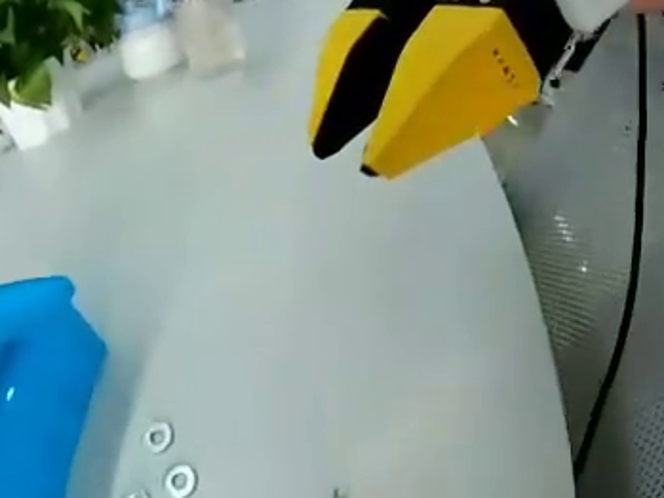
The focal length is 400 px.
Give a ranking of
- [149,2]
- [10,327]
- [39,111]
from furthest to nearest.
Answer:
[149,2]
[39,111]
[10,327]

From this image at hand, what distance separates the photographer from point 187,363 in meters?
0.188

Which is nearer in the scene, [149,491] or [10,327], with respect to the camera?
[149,491]

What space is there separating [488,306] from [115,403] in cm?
19.8

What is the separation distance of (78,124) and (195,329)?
51.1 cm

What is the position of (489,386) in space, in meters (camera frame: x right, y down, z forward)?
(0.071, 0.059, 0.163)

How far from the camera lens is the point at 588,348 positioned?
172 millimetres

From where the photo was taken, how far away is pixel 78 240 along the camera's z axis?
0.285 meters

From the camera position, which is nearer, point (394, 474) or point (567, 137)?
point (394, 474)

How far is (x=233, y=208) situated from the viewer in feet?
0.913

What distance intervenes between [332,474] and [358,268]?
112 mm

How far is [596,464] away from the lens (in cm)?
13.1

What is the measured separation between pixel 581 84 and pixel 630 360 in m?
0.169

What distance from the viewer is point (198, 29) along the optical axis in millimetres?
471

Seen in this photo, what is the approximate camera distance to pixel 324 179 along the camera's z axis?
29.0 cm

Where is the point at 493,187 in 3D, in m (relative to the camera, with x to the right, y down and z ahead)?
(0.113, -0.047, 0.269)

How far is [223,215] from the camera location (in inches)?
10.75

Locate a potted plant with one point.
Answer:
[21,27]
